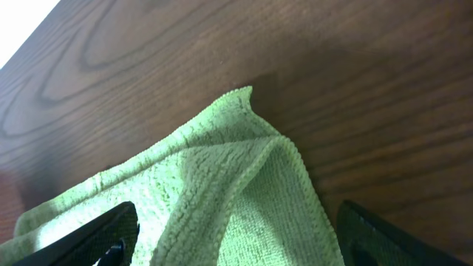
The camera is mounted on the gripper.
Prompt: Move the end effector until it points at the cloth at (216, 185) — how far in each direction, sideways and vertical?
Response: left: 0.7 cm, up: 1.0 cm

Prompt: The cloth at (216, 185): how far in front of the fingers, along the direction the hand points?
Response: 0.9 cm

